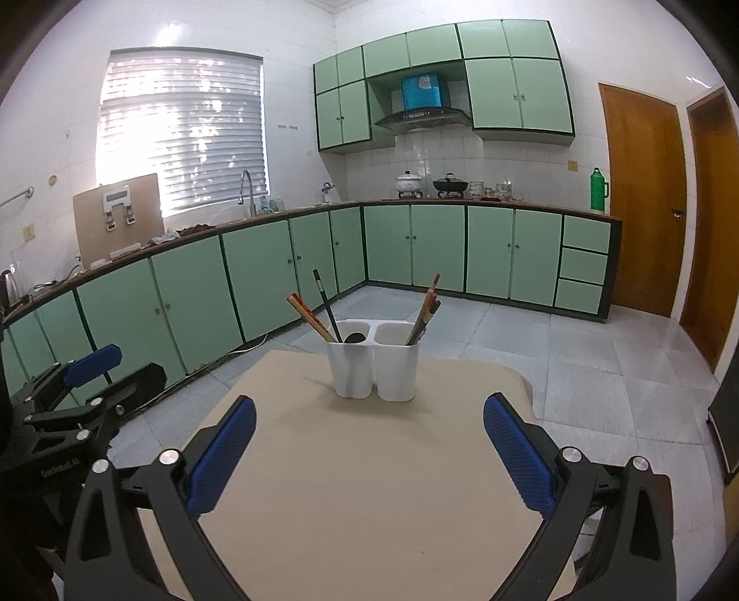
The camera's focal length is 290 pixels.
Query: depth of the spot at pixel x=374, y=455
1. 36.7 centimetres
2. 10.4 centimetres
3. 19.5 centimetres
Result: 1. 36.7 centimetres
Query: The spot at pixel x=178, y=404 is how far from the camera?
1. 244.4 centimetres
2. 117.4 centimetres
3. 508.8 centimetres
4. 56.4 centimetres
Result: 2. 117.4 centimetres
Query: From where this photo was taken, how far away is the spot at pixel x=167, y=325?
1. 37.0 centimetres
2. 213.2 centimetres
3. 118.9 centimetres
4. 66.4 centimetres
Result: 3. 118.9 centimetres
Query: please estimate depth for the spot at pixel x=520, y=530
1. 22.1 centimetres
2. 34.8 centimetres
Result: 1. 22.1 centimetres
Query: Now determine: the spot at pixel x=152, y=317 or the spot at pixel x=501, y=169, which is farther from the camera?
1. the spot at pixel x=152, y=317
2. the spot at pixel x=501, y=169
Result: 2. the spot at pixel x=501, y=169
Query: How far into the scene is the spot at pixel x=544, y=103, counting from the camera?
1. 129.2 centimetres
2. 89.1 centimetres
Result: 1. 129.2 centimetres
Query: I need the actual distance from the spot at pixel x=167, y=325 to the spot at pixel x=374, y=455, not the on-screen one.
1. 242.7 centimetres
2. 133.7 centimetres
Result: 2. 133.7 centimetres
